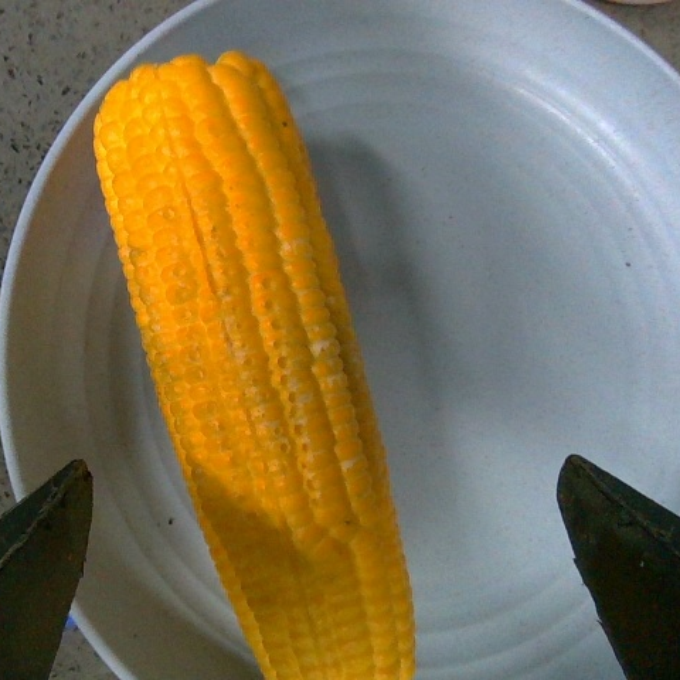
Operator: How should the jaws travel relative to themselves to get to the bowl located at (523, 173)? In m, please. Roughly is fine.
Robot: 0.07 to the right / 0.03 up / 0.11 forward
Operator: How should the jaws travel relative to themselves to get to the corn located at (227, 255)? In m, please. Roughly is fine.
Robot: 0.02 to the left / 0.03 up / 0.04 forward
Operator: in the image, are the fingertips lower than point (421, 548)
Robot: no
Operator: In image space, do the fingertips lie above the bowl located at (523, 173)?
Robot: no
